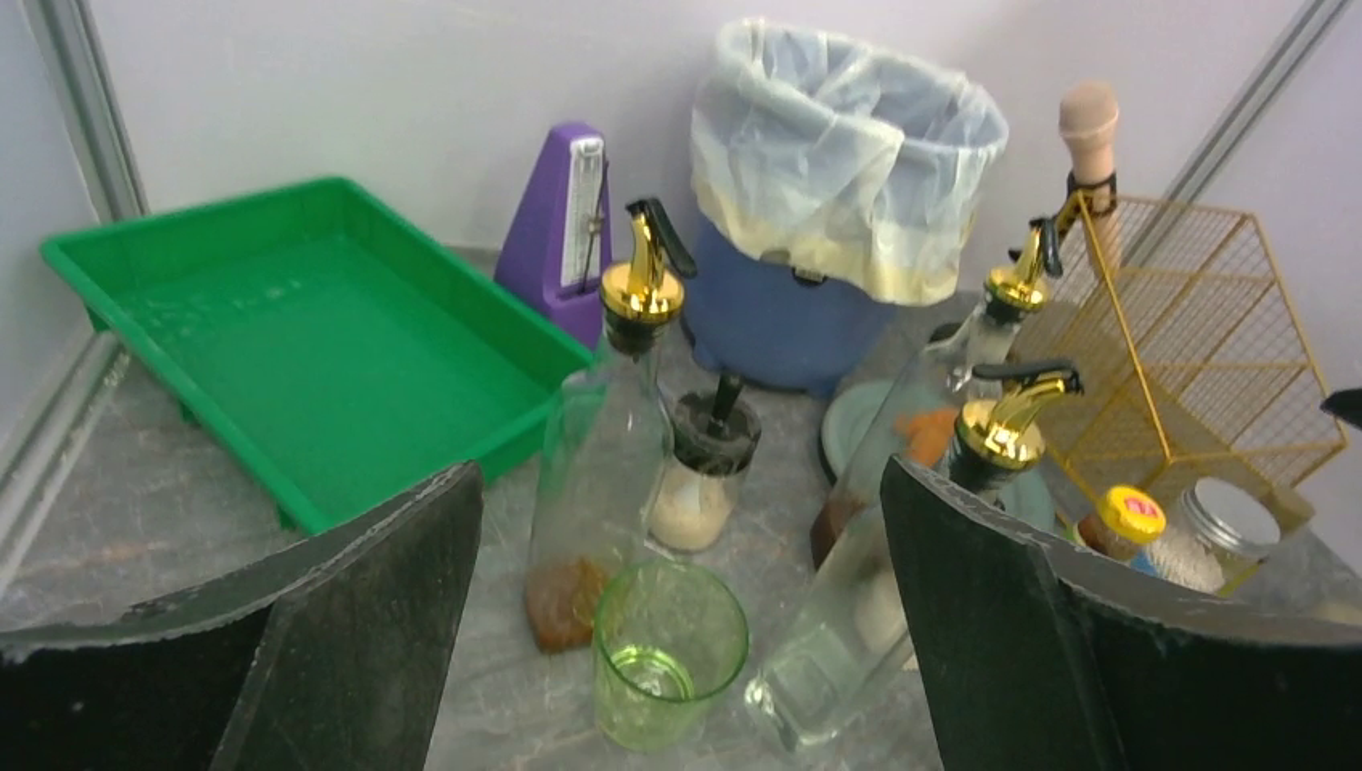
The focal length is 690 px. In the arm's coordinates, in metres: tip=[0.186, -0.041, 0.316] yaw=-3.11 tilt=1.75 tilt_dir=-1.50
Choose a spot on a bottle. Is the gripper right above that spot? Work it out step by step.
Bottle: pixel (607, 434)
Spot straight below the gripper: below the image
Offset right in the image ~ -0.011 m
Offset up in the image ~ 0.131 m
Image right, in the arm's axes = (cos(yaw), sin(yaw)) = (cos(-3.11), sin(-3.11)) = (-1.000, -0.032)
Image up, in the arm's axes = (-sin(yaw), cos(yaw)) = (0.032, -1.000)
Move = offset right * image right + offset up * image up = -0.011 * (-1.000, -0.032) + 0.131 * (0.032, -1.000) = (0.015, -0.131) m
Target = tip + move = (0.186, -0.041) + (0.015, -0.131) = (0.201, -0.172) m
Length of the move = sqrt(0.015**2 + (-0.131)**2) = 0.132 m
Lined up (within 0.02 m)? 0.132 >= 0.02, so no
